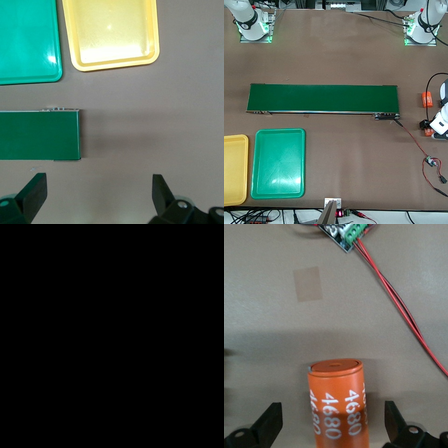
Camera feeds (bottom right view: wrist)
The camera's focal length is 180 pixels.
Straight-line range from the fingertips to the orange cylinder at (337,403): 3.9 centimeters.
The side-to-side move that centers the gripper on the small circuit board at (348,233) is 1.3 centimeters to the right.
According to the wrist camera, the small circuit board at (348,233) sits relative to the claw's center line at 14.7 centimeters up.
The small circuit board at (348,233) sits 14.4 centimeters from the camera.
